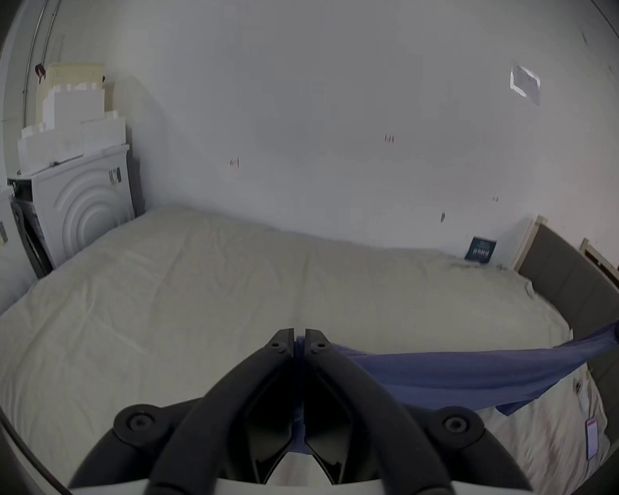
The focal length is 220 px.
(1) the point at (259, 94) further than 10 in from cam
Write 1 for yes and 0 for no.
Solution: 1
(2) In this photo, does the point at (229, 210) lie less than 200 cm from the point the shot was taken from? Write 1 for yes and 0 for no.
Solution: 1
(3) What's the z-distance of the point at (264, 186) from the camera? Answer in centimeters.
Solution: 95.9 cm from the camera.
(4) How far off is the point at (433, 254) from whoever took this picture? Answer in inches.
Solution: I'd estimate 37.7 in.
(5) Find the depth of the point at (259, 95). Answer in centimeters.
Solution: The depth is 76.3 cm.
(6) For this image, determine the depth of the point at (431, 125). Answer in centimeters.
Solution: Looks like 73.6 cm.
